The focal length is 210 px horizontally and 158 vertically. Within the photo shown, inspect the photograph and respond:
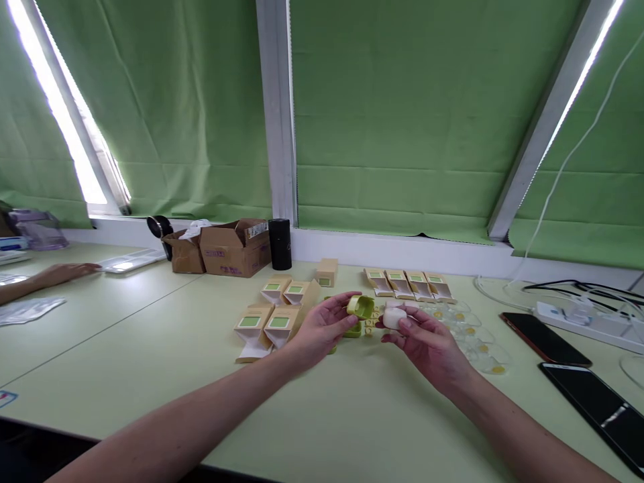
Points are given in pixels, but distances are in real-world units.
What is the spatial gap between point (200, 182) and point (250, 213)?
0.744ft

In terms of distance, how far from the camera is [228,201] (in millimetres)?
859

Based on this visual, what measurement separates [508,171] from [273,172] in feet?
2.55

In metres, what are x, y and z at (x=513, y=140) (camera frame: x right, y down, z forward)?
(0.575, -0.404, 0.595)

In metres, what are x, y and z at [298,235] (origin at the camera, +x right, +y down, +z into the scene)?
(-0.084, -0.031, 0.787)

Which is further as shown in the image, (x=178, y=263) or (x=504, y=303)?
(x=178, y=263)

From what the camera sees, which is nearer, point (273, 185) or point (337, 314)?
point (337, 314)

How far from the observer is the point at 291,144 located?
0.70m

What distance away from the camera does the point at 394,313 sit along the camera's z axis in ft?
1.06

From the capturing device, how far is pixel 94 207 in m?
1.05

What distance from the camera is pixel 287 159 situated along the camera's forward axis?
2.333 feet

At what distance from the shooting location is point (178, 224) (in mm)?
738

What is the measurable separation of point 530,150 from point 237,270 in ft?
3.17

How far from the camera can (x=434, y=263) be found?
70.6 cm

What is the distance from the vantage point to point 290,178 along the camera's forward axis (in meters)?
0.75

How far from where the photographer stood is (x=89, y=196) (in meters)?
1.42

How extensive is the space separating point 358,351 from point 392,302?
0.17 metres

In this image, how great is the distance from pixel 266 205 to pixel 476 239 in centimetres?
80.2

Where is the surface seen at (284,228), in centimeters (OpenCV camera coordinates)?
(-11.5, -5.3, 67.5)

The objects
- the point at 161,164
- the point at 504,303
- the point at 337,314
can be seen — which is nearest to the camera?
the point at 337,314

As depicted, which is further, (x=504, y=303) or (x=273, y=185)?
(x=273, y=185)

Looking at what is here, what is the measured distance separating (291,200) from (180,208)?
1.644 feet

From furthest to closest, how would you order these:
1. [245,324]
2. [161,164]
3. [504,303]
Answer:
[161,164] > [504,303] > [245,324]
